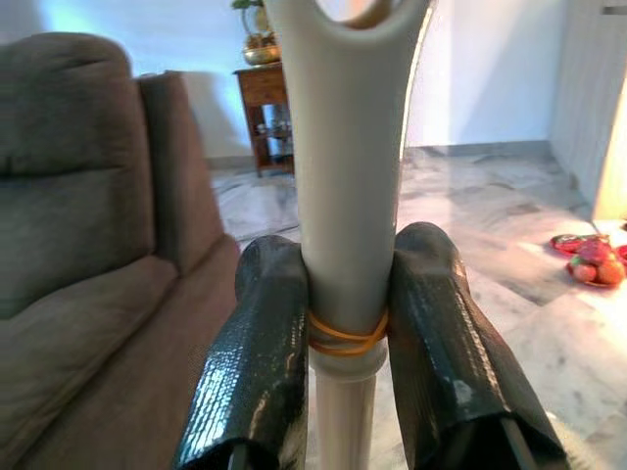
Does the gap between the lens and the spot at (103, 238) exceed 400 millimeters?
yes

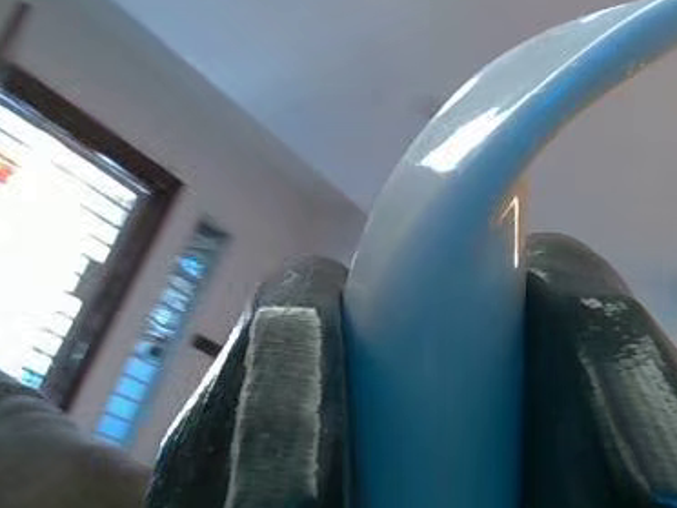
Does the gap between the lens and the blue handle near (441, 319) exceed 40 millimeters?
yes

